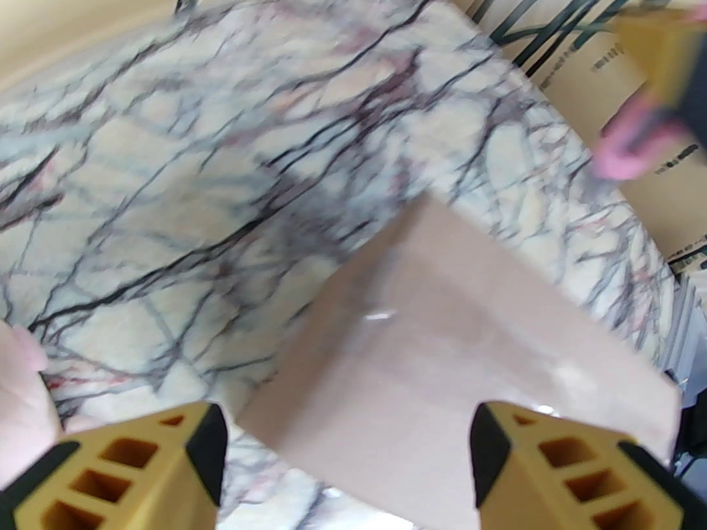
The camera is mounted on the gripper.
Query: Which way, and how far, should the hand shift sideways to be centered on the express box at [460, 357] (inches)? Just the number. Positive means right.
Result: +2.0
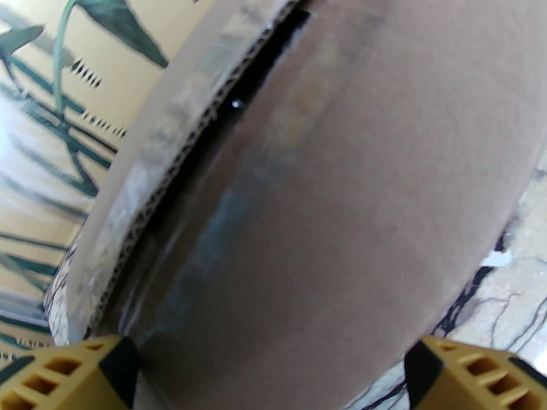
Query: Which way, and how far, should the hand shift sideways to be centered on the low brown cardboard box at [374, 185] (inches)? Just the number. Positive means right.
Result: +1.1
